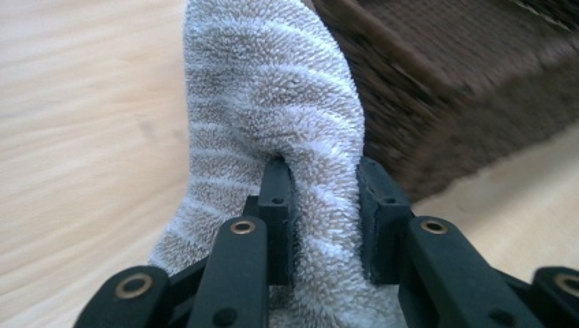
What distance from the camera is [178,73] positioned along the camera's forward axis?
281 mm

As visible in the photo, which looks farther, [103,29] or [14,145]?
[103,29]

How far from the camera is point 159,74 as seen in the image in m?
0.28

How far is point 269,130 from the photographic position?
10.0 cm

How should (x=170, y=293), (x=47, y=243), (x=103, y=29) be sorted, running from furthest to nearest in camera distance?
(x=103, y=29), (x=47, y=243), (x=170, y=293)

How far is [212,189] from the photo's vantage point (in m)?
0.13

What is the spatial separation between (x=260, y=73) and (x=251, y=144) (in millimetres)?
25

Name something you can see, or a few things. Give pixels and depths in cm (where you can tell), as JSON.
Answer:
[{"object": "terry cloth", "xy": [273, 103], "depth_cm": 9.9}, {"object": "basket wall", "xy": [437, 103]}]

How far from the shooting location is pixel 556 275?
62 mm

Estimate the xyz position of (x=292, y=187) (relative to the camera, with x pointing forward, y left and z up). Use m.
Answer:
(0.092, -0.001, -0.007)

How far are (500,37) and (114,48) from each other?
41.4cm

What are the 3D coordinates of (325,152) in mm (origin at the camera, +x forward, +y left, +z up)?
(92, -11, 4)

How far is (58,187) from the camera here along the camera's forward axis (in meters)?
0.21

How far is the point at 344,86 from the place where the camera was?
9.8 cm

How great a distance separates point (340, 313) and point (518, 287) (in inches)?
1.67

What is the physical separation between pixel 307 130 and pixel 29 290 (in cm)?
19.2

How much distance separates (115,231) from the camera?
0.19 metres

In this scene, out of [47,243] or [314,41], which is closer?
[314,41]
